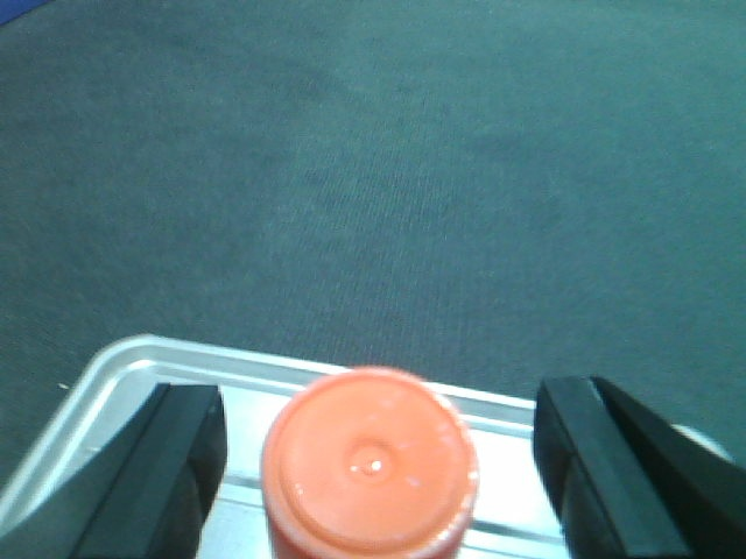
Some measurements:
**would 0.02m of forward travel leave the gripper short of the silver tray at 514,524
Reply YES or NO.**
YES

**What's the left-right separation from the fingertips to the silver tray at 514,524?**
right 0.046m

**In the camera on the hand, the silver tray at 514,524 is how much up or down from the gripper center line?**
down 0.077m

